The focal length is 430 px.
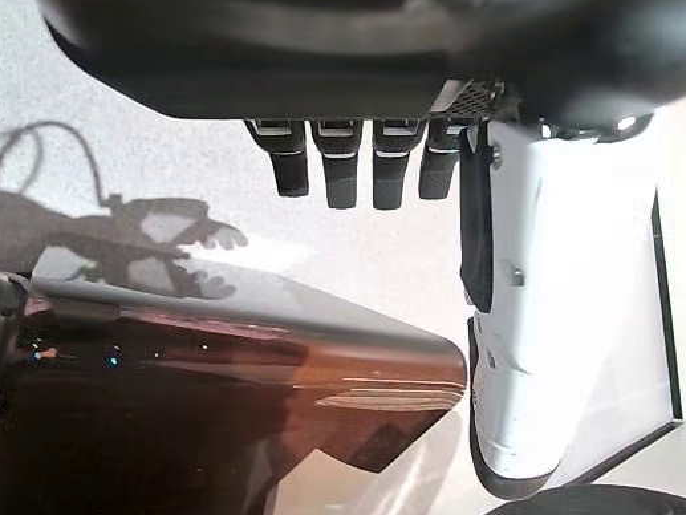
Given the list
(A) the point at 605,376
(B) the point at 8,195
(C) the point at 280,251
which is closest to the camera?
(B) the point at 8,195

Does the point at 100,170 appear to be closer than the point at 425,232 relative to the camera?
Yes

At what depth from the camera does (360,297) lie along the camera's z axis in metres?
0.718

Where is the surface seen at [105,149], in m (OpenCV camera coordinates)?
(-0.277, -0.128, 0.513)

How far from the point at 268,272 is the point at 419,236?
31.4 cm

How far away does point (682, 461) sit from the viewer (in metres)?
1.151

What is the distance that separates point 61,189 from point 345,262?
0.391 metres

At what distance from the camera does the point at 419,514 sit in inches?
30.15

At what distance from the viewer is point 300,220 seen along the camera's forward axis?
2.172 feet

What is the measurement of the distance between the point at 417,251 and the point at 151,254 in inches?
17.88

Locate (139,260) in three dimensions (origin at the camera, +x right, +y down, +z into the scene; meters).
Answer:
(-0.244, 0.003, 0.533)

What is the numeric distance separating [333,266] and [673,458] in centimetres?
119.1

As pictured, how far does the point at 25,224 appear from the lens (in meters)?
0.468

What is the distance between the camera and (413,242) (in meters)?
0.792

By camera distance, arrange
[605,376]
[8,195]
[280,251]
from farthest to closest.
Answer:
[605,376], [280,251], [8,195]

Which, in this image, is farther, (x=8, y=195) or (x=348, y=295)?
(x=348, y=295)

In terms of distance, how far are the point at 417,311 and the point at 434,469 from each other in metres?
0.283

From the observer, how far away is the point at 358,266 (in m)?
0.718

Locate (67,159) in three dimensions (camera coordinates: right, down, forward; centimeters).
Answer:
(-30.6, -11.0, 49.0)

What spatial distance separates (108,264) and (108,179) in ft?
0.326

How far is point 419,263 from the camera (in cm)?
80.3

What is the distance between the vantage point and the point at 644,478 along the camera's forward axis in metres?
1.111

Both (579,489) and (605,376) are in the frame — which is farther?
(605,376)
